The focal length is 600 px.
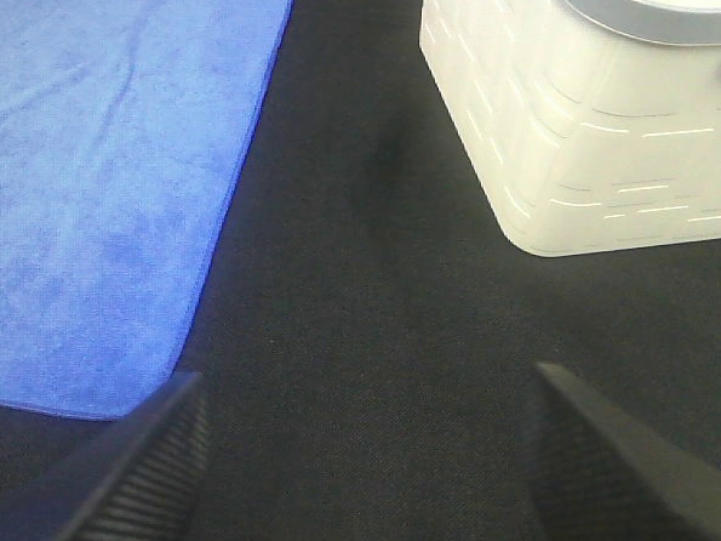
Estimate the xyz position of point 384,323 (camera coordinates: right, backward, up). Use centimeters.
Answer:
(1.6, -39.8, -3.5)

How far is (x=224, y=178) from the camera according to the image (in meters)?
0.468

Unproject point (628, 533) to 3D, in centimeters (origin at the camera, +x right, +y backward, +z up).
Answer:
(3.5, -8.2, -3.5)

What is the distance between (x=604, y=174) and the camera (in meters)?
0.362

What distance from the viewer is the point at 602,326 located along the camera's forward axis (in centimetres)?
40.7

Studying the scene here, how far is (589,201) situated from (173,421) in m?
0.344

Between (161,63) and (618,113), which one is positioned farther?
(161,63)

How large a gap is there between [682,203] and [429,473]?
0.242m

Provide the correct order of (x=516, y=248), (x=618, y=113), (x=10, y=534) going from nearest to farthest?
(x=10, y=534), (x=618, y=113), (x=516, y=248)

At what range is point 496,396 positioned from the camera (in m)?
0.371

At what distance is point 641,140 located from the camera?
34.0 centimetres

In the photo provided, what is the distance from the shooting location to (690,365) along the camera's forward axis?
0.391 m

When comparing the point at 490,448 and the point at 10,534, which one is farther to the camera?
the point at 490,448

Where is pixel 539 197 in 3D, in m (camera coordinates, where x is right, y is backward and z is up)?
(0.115, -0.389, 0.047)

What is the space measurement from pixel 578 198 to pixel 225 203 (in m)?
0.249

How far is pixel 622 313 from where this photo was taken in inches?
16.31

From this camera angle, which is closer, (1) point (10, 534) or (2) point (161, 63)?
(1) point (10, 534)

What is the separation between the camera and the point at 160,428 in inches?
3.72

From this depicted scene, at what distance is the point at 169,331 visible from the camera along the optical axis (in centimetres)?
38.4

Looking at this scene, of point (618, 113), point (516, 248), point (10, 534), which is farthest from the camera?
point (516, 248)

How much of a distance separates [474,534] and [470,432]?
55 millimetres

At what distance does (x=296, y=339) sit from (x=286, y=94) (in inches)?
10.01
